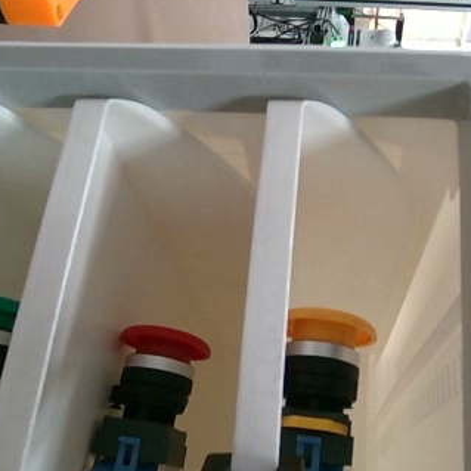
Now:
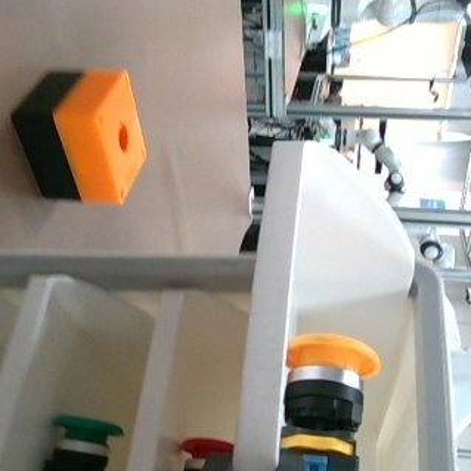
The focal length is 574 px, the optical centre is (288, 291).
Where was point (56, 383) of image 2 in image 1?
out of view
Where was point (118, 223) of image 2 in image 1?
hidden
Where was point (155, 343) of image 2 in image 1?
[61, 174]
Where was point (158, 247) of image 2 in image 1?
hidden
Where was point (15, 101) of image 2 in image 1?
out of view
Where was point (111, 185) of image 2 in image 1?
out of view
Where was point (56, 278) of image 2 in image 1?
out of view
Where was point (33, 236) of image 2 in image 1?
out of view
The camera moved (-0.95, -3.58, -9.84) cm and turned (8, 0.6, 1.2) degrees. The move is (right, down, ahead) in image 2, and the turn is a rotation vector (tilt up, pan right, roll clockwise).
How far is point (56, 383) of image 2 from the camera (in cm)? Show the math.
Match in image 1: out of view, so can't triangulate
Depth by eye: about 30.9 cm
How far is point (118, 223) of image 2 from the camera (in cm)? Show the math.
Match in image 1: hidden, so can't triangulate
Depth by eye: about 61.0 cm
